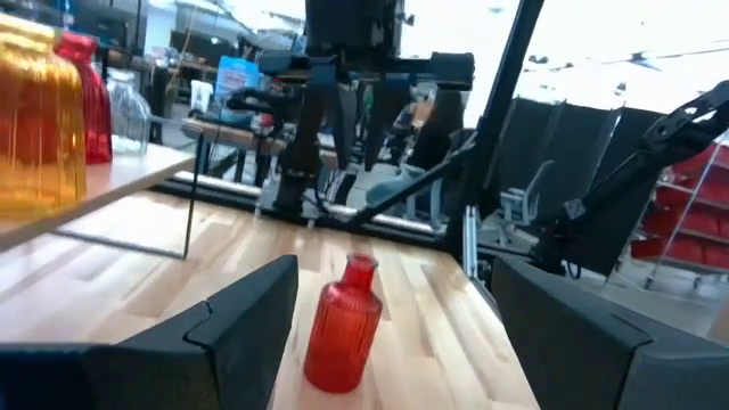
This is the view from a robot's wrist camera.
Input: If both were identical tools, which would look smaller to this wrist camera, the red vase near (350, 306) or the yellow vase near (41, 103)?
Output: the red vase
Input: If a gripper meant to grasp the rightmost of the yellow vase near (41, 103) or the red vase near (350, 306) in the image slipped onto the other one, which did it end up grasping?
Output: the yellow vase
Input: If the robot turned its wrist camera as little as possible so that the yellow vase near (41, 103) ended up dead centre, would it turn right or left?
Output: left
